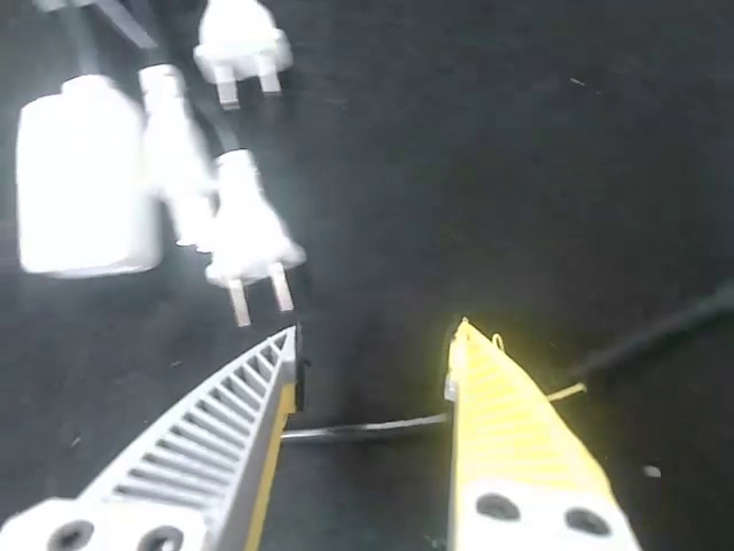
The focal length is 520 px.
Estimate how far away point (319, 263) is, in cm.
14.9
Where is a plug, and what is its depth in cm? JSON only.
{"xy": [241, 46], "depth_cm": 15.2}
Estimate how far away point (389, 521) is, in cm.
13.3
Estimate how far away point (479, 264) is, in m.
0.15
